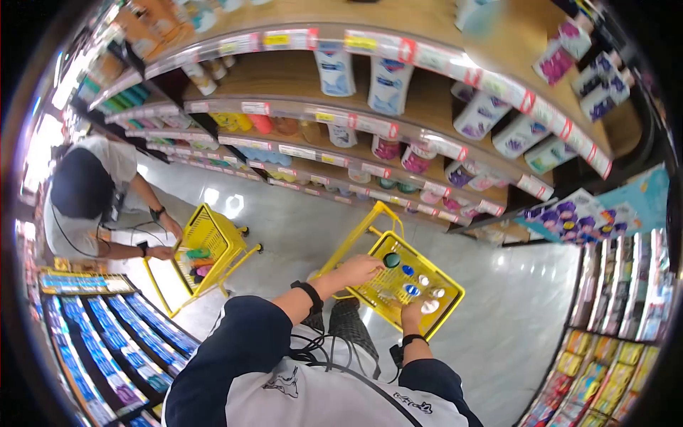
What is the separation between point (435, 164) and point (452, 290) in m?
0.544

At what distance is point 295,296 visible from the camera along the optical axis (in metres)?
0.393

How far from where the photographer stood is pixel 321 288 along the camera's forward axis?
44.1cm

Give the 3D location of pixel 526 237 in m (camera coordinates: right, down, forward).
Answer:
(0.960, 0.076, 0.911)

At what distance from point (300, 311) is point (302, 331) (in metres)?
0.179

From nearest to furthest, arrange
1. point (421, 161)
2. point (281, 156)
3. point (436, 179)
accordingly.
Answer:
point (421, 161) → point (436, 179) → point (281, 156)

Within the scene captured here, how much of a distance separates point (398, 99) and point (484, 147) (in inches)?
9.55

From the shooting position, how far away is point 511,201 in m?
0.666

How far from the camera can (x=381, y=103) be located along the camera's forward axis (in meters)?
0.396

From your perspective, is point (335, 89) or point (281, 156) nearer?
point (335, 89)

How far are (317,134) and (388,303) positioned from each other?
0.789m

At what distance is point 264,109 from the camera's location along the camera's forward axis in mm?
480

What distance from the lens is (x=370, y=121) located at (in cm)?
43.8

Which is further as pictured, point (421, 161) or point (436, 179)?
point (436, 179)

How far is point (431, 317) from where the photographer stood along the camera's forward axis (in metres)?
0.850

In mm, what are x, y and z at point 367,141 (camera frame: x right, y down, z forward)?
(56, -268, 680)

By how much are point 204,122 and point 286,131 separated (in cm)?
35.9

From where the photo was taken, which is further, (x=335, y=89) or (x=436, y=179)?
(x=436, y=179)

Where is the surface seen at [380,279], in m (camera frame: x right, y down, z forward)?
(0.147, 0.272, 1.039)

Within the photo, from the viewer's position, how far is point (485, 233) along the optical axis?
114.8cm

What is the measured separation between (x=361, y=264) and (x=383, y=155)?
13.78 inches

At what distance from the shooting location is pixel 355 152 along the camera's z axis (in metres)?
0.680

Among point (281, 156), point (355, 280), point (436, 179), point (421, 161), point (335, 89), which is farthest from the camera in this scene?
point (281, 156)
